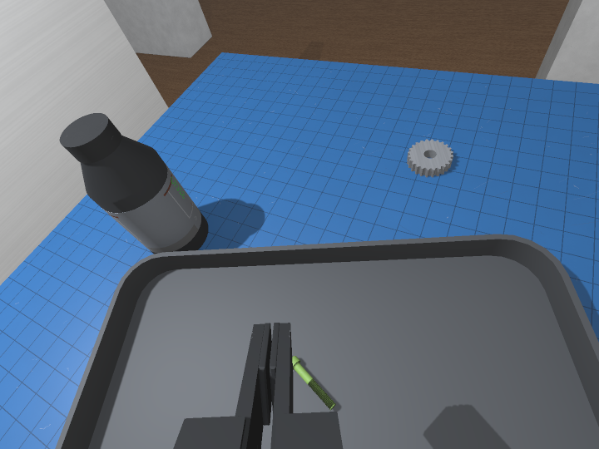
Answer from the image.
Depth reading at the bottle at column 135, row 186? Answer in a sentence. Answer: The image puts the bottle at column 135, row 186 at a depth of 0.21 m.
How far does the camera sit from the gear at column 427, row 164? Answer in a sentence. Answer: The camera's distance to the gear at column 427, row 164 comes out to 0.27 m.
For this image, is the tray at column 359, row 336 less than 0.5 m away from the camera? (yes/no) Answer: Yes.
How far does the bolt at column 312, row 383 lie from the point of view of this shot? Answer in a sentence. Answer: From where the picture was taken, the bolt at column 312, row 383 is about 0.20 m away.
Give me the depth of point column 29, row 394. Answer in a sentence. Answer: From the viewpoint of this photo, point column 29, row 394 is 0.23 m away.
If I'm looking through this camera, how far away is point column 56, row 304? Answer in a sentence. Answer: Point column 56, row 304 appears at a camera distance of 0.27 m.
